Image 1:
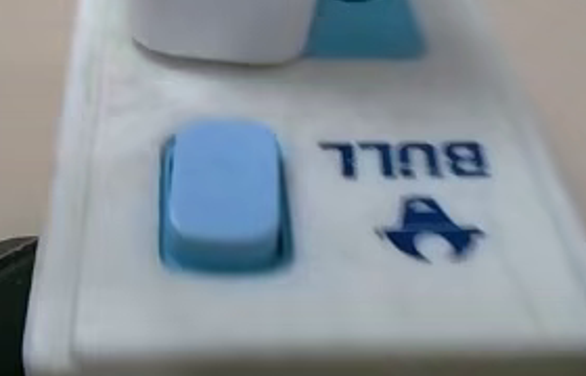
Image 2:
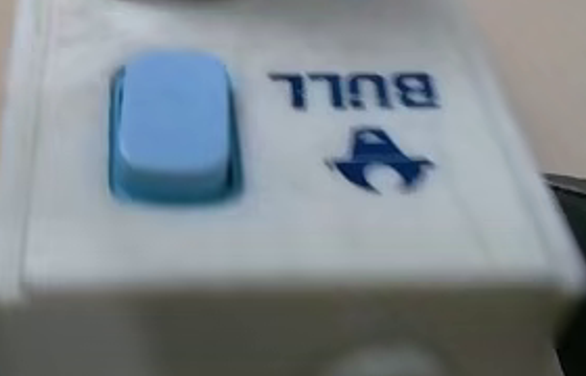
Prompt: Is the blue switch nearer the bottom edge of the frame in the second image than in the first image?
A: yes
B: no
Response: B

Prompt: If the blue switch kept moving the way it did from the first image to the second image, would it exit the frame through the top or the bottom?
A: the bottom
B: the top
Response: B

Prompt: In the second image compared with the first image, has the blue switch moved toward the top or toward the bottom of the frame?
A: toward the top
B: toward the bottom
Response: A

